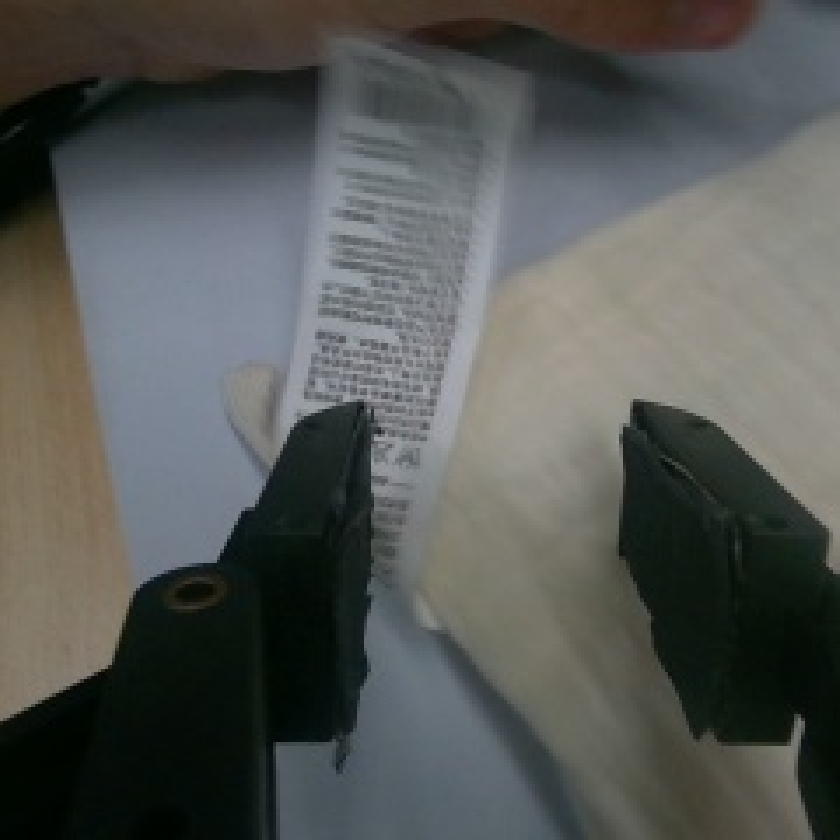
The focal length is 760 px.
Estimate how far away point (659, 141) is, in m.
0.162
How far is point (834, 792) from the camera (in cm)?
6.3
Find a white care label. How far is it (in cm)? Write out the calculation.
Location: (400, 292)
Opposite edges: (300, 313), (475, 345)
Span in pixels = √((475 − 300)² + (345 − 313)²) = 178 px
Actual span ≈ 3.7 cm
Depth = focal length × actual span / span in pixels = 760 × 3.7 / 178 = 15.8 cm
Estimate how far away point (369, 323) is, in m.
0.151
